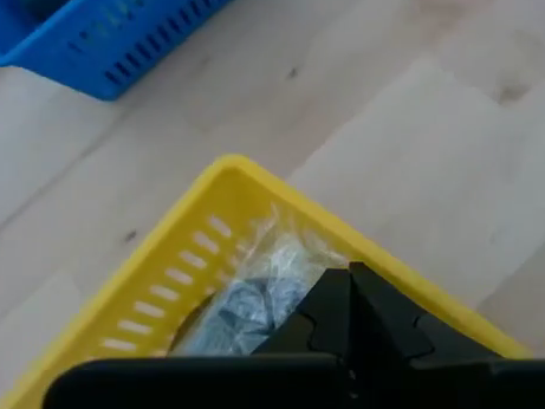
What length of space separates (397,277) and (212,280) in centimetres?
7.4

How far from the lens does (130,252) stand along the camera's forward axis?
18.7cm

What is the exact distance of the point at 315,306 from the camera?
0.08 m

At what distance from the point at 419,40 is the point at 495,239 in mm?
98

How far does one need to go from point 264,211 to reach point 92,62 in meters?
0.13

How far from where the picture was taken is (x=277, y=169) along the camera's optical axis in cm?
17.7

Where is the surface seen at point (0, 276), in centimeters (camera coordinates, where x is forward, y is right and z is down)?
(20.6, -13.7, 3.6)

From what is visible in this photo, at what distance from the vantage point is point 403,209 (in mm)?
154

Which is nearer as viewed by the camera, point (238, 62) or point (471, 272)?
point (471, 272)

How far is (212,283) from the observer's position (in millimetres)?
149

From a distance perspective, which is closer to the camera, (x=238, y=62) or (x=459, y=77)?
(x=459, y=77)

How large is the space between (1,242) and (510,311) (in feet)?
0.79

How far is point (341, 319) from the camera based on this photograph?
0.231 feet

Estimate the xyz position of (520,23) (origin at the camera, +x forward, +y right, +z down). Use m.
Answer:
(0.161, 0.111, -0.082)

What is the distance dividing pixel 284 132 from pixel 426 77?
6.9cm

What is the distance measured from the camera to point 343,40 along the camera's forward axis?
186 mm

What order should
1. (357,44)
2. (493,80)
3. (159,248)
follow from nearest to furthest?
1. (159,248)
2. (493,80)
3. (357,44)

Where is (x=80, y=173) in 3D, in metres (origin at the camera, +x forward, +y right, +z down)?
(0.210, -0.100, -0.016)

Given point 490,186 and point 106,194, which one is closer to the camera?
point 490,186

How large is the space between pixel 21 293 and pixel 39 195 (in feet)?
0.17

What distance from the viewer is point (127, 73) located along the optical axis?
0.21 meters

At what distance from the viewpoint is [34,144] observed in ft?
0.74

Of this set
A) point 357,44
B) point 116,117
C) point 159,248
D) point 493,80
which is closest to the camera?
point 159,248
